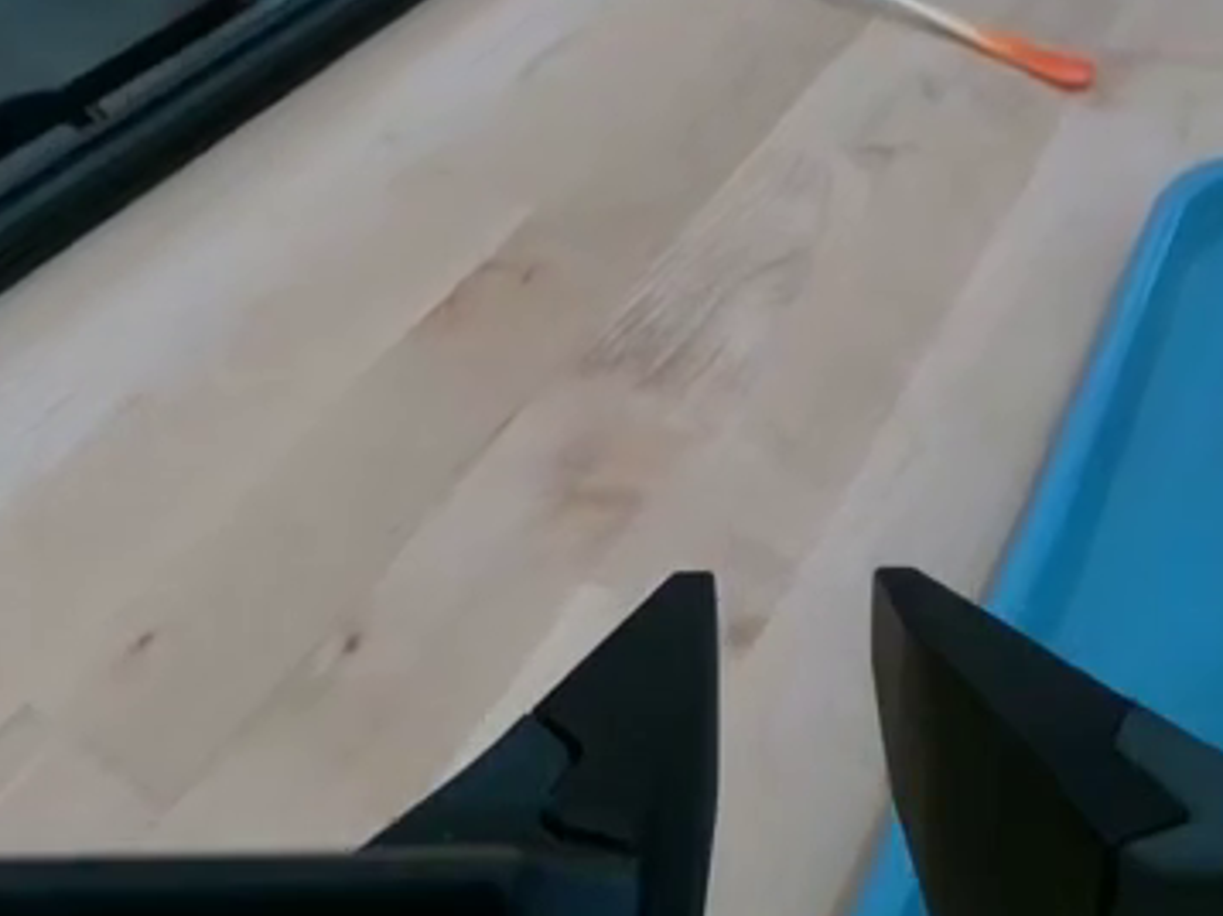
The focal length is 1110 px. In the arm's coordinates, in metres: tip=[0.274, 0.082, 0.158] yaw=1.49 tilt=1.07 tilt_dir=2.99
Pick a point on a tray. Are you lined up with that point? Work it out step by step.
Tray: pixel (1214, 572)
Where the gripper would land, going straight down: below the image
Error right in the image ≈ 0.165 m
Error up in the image ≈ 0.118 m
Image right, in the arm's axes = (cos(yaw), sin(yaw)) = (cos(1.49), sin(1.49)) = (0.081, 0.997)
Image up, in the arm's axes = (-sin(yaw), cos(yaw)) = (-0.997, 0.081)
Move = error right · image right + error up · image up = 0.165 · (0.081, 0.997) + 0.118 · (-0.997, 0.081) = (-0.104, 0.174) m
New position = tip + move = (0.274, 0.082) + (-0.104, 0.174) = (0.170, 0.256) m
Distance to move = √((-0.104)² + 0.174²) = 0.203 m
Lined up (within 0.02 m)? 0.203 ≥ 0.02, so no
